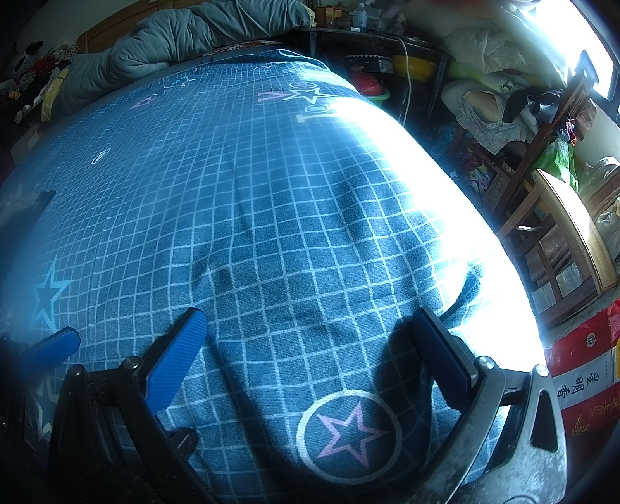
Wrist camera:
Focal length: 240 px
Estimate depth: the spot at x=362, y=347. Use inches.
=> Approximately 4.2 inches.
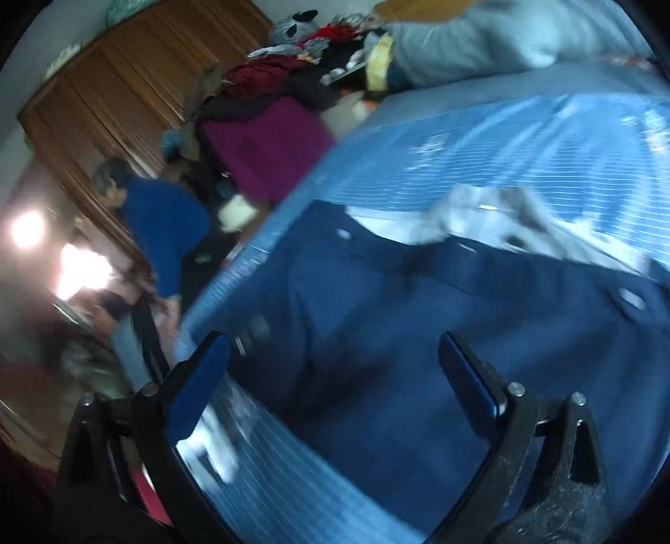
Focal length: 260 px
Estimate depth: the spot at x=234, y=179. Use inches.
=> Approximately 40.4 inches.
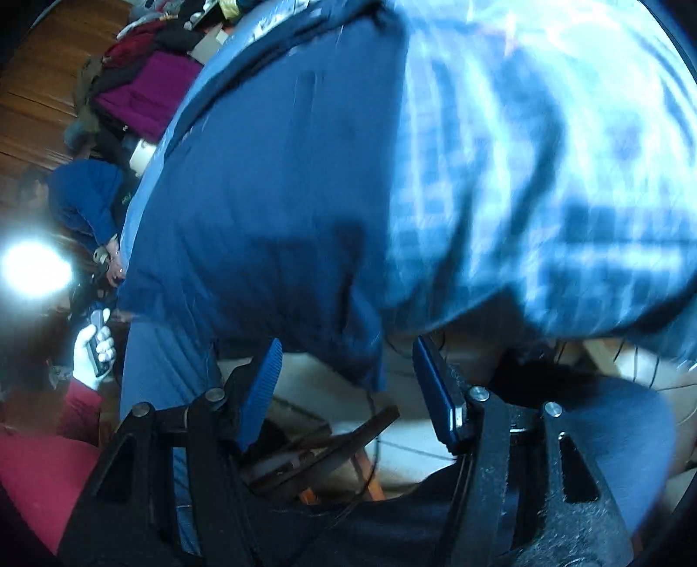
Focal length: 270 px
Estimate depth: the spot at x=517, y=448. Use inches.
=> Approximately 2.5 inches.
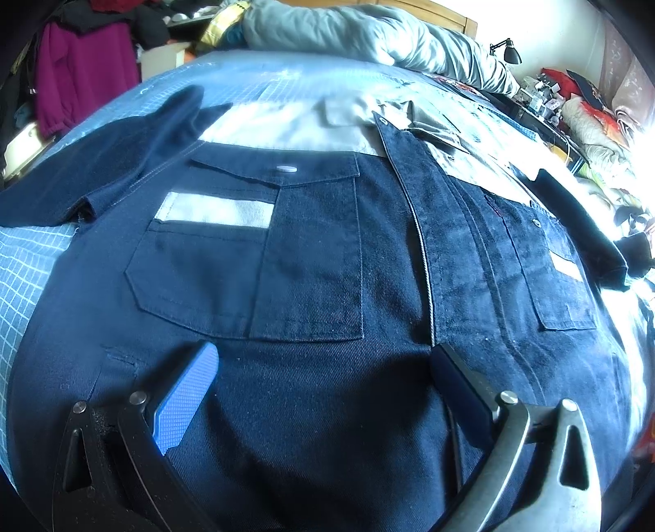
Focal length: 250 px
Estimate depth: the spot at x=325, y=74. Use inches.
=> Approximately 18.1 inches.
